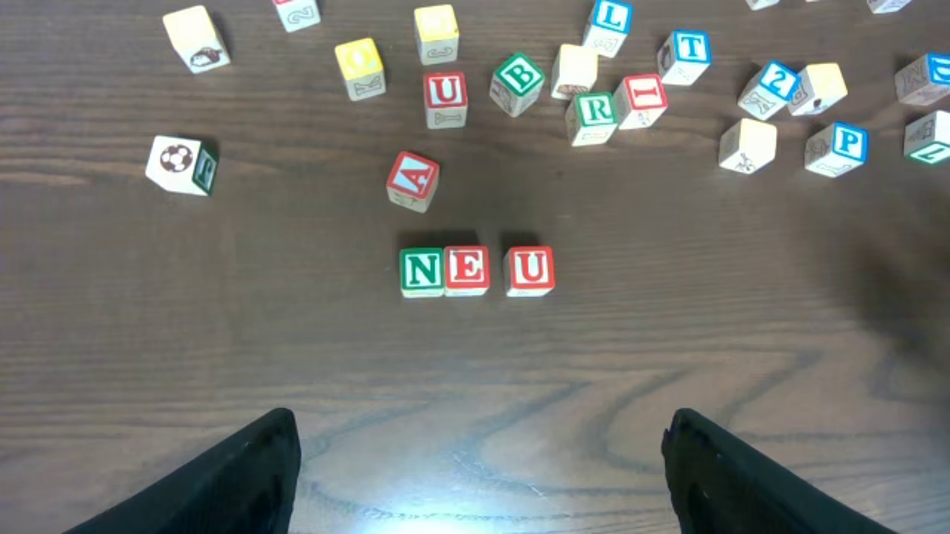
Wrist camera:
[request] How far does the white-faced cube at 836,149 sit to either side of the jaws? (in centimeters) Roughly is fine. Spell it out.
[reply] twenty-nine centimetres right
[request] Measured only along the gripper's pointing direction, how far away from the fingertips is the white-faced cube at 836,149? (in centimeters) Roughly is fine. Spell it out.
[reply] thirty-two centimetres
